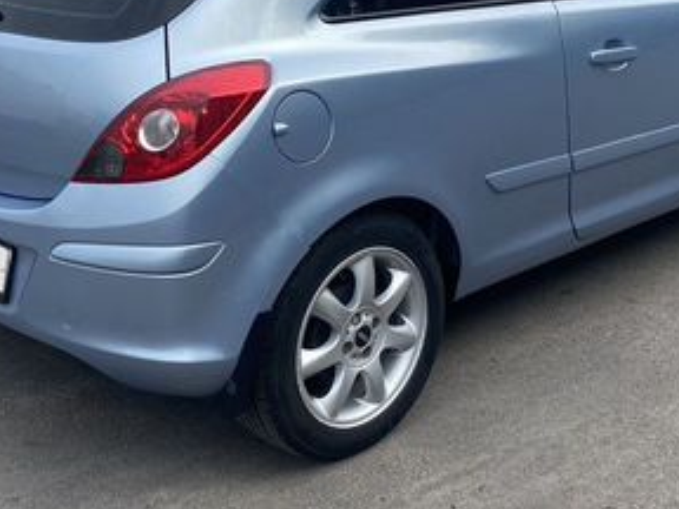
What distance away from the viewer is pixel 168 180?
121 inches

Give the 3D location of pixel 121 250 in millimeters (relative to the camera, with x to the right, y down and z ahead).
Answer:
(-522, -12, 3099)

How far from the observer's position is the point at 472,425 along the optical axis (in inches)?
146

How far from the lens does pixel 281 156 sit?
3130 mm

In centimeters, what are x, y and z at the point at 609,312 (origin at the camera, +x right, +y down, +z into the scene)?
(94, 20, 441)

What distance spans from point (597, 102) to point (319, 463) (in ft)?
4.72

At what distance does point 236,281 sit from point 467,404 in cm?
101

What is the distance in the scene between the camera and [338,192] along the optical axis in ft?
10.7

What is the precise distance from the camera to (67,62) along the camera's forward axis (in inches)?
126

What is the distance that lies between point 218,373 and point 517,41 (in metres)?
1.33

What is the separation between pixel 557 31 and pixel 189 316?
1491mm

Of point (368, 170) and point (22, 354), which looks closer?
point (368, 170)

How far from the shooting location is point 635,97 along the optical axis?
4127 mm

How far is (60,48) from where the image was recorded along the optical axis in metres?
3.24

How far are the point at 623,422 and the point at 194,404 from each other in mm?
1258

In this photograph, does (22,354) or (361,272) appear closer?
(361,272)

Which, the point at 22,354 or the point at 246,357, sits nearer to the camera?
the point at 246,357

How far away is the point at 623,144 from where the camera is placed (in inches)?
163

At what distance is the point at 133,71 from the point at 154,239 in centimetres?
41

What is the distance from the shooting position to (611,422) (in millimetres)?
3705

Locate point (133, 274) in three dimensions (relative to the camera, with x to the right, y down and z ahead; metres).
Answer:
(-0.49, 0.04, 3.10)
